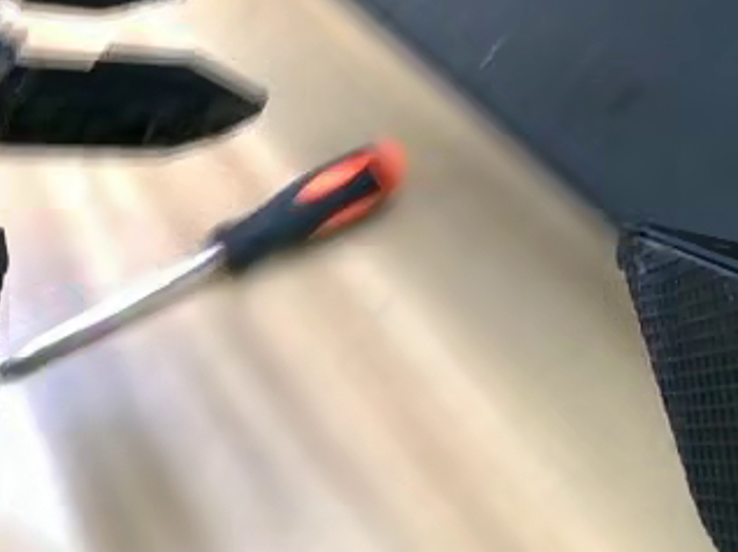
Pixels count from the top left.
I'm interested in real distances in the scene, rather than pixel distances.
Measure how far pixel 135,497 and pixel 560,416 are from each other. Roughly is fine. Roughly 14 cm in a straight line.
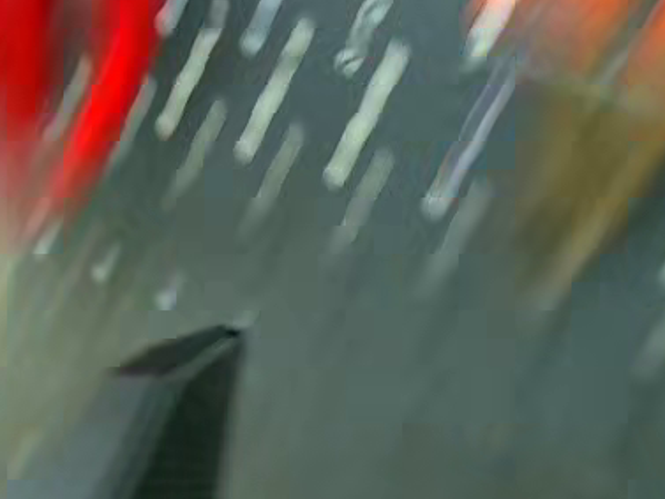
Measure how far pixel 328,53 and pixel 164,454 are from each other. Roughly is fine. Roughly 10 cm in a straight line.
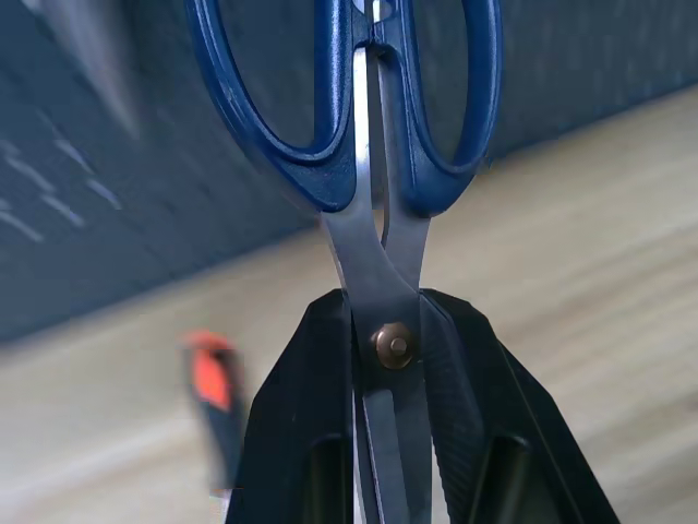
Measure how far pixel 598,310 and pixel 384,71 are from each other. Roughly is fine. Roughly 20 cm in a straight line.
